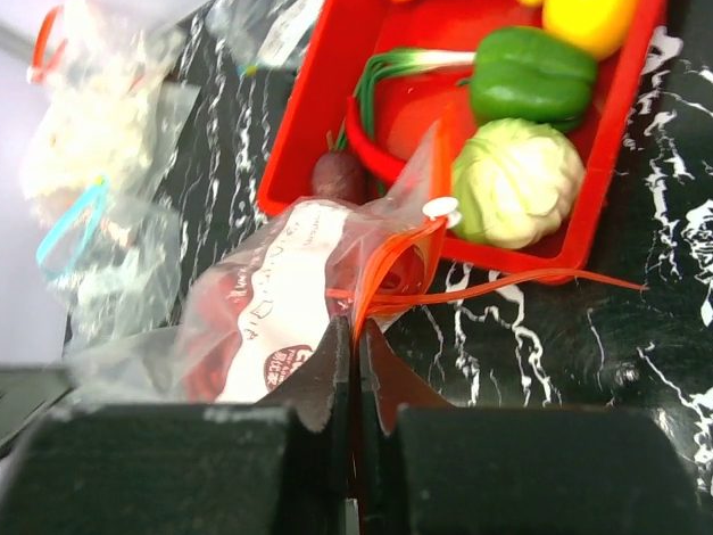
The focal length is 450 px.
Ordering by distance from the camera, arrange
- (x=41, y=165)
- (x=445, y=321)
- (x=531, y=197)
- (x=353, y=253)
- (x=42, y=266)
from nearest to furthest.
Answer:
(x=353, y=253) → (x=531, y=197) → (x=445, y=321) → (x=42, y=266) → (x=41, y=165)

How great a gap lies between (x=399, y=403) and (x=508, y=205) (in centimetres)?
23.2

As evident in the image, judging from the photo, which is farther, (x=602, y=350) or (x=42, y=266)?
(x=42, y=266)

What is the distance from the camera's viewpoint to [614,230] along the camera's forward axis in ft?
1.071

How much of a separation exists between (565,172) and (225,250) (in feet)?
1.329

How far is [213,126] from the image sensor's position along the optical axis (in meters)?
0.627

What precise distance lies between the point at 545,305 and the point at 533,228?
0.266 feet

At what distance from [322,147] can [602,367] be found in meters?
0.322

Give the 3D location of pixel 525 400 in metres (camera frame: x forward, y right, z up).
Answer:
(0.334, 0.128, -0.100)

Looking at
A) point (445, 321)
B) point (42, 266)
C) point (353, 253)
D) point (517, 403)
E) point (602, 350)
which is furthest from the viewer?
point (42, 266)

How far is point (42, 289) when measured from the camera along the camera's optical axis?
29.63 inches

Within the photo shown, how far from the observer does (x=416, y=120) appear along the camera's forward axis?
440 millimetres

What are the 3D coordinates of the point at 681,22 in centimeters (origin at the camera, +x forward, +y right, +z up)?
(33.3, 24.6, 18.5)

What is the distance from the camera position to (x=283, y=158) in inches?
16.82

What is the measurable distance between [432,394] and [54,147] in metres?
0.831

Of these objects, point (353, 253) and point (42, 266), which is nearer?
point (353, 253)

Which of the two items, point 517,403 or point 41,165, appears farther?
point 41,165

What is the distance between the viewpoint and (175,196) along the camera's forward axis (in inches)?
25.17

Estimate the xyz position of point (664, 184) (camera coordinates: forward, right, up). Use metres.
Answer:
(0.315, 0.222, 0.059)

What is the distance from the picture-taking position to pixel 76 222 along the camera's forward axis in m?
0.598

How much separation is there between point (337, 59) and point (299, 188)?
136 mm

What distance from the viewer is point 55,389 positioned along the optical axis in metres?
0.261

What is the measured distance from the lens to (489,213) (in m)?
0.290
